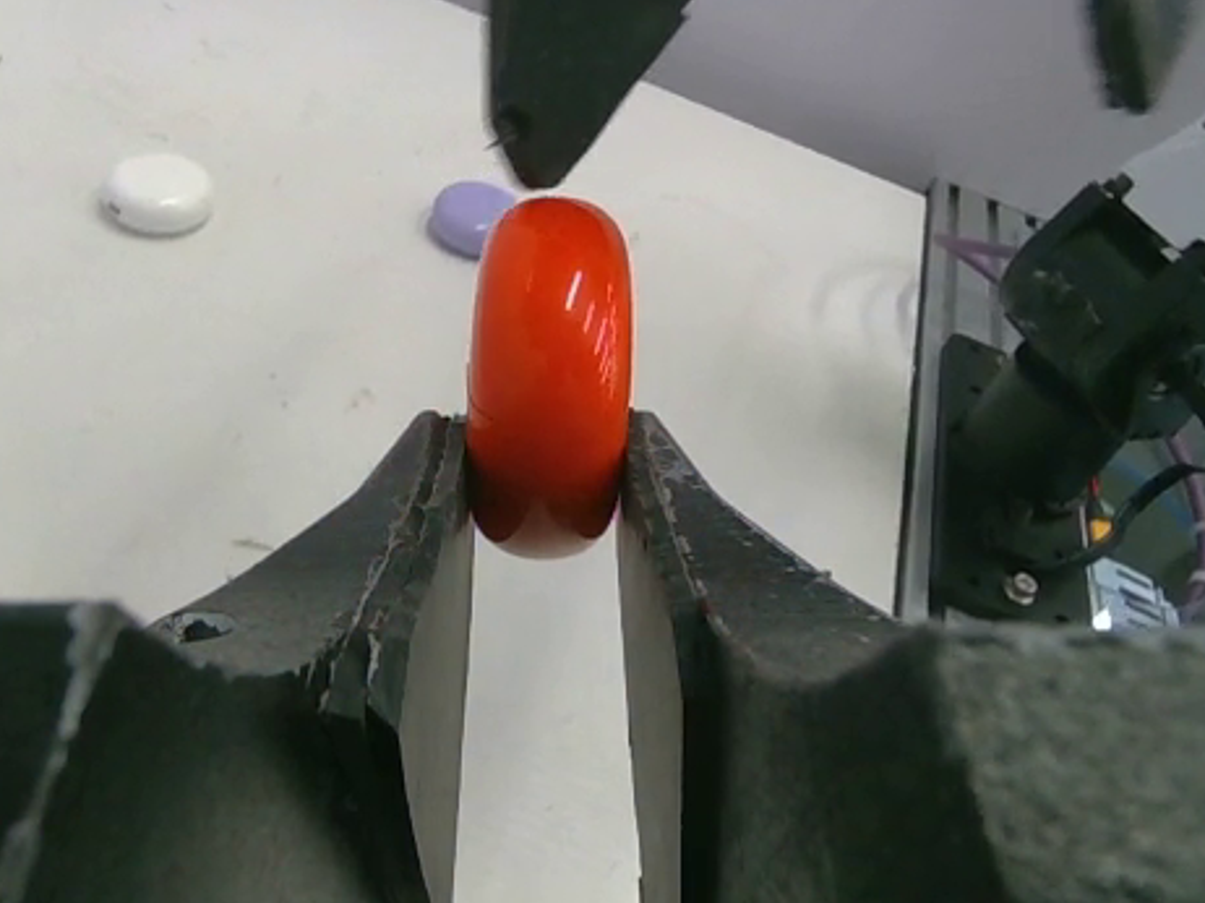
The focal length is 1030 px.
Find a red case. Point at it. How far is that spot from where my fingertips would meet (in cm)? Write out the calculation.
Where the fingertips would meet: pixel (546, 437), depth ≈ 14.9 cm
Red case: pixel (549, 366), depth ≈ 12.0 cm
Ahead = object depth - fingertip depth = 12.0 - 14.9 = -2.9 cm
Right of the fingertips ≈ 0.0 cm
Down from the fingertips ≈ -1.2 cm
Distance = √(ahead² + right² + down²) = √((-2.9)² + 0.0² + (-1.2)²) = 3.1 cm
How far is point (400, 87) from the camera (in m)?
0.641
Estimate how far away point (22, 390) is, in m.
0.388
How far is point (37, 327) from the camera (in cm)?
41.4
